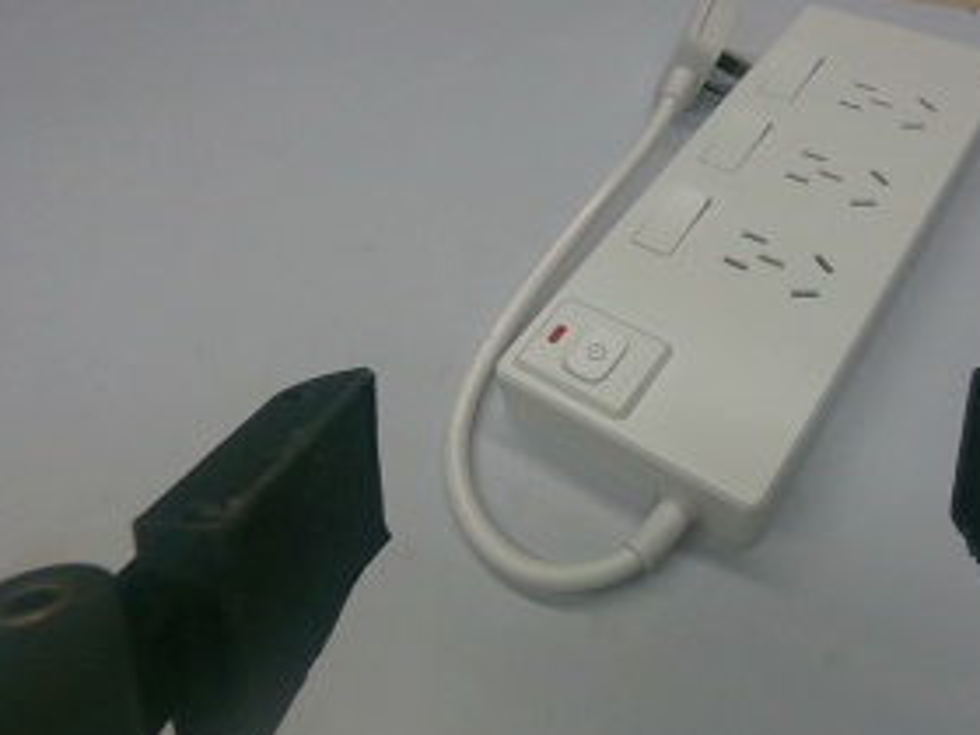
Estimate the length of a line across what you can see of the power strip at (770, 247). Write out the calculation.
Real size ≈ 8.5 cm
Opposite edges: (654, 183), (881, 308)
Size in pixels = √((881 - 654)² + (308 - 183)²) = 259 px
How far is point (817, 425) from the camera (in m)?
0.21
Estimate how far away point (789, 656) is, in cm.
19.3
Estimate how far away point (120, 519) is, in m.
0.23
